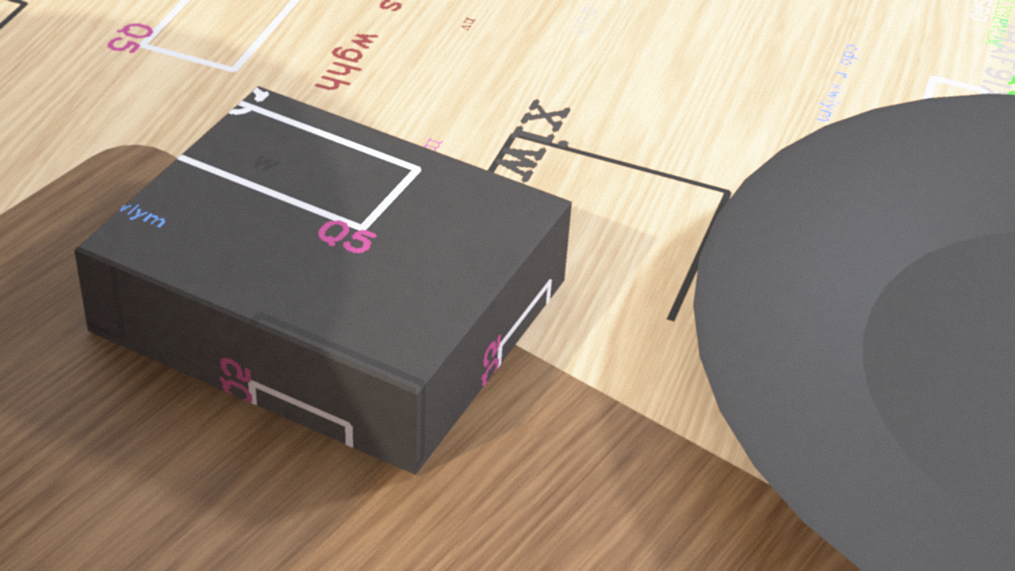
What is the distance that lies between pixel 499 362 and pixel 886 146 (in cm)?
12.3

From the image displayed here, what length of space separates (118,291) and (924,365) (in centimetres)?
18.6

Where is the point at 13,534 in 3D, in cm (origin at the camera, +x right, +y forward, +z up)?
(-10.2, 35.1, -5.2)

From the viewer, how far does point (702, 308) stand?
1.266ft

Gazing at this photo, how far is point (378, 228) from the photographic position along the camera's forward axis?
1.270 feet

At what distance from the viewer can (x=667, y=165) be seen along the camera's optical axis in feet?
1.489

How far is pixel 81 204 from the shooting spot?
43.0 cm

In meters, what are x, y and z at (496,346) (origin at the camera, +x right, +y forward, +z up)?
(-0.002, 0.386, -0.014)

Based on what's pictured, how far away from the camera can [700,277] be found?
0.394 m

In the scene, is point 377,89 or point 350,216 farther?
point 377,89

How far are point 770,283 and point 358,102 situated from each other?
133 millimetres

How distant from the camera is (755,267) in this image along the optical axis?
402mm

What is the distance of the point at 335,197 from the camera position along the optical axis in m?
0.395

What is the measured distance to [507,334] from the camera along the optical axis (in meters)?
0.390

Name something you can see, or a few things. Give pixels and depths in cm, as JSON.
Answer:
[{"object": "box", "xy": [327, 274], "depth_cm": 37.5}]

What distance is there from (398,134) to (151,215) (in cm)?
9.2

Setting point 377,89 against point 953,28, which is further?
point 953,28

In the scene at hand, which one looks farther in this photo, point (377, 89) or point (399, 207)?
point (377, 89)
